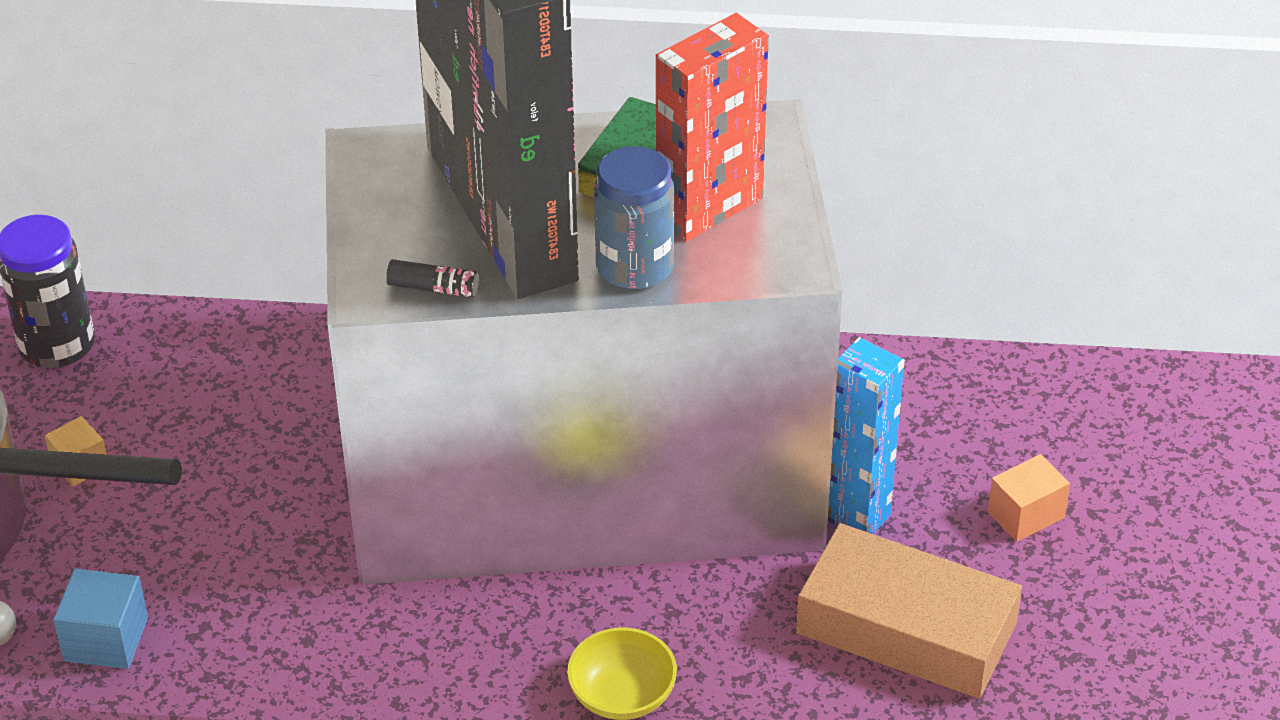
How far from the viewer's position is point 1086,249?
2.814 m

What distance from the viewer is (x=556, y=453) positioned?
2190 mm

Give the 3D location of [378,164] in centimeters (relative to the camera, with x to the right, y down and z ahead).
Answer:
(-21.7, -16.2, 220.6)

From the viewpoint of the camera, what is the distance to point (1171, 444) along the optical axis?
2394 millimetres

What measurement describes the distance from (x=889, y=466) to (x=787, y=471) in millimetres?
102

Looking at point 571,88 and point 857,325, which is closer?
point 571,88

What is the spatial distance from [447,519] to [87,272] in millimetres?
890

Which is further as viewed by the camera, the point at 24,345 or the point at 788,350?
the point at 24,345

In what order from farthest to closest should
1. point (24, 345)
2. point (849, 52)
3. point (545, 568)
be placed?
1. point (849, 52)
2. point (24, 345)
3. point (545, 568)

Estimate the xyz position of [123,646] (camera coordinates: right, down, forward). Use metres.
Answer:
(-0.426, 0.236, 2.196)

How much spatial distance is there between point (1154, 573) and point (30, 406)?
102.2 cm

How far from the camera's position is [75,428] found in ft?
7.757

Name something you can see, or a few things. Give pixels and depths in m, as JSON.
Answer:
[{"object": "jar", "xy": [45, 291], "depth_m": 2.398}]

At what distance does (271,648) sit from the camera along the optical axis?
2233mm

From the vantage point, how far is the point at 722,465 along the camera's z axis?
221.9cm

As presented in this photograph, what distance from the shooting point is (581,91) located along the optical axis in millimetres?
2722

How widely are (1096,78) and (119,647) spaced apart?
3.685 feet

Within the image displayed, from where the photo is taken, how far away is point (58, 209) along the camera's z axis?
2.900 meters
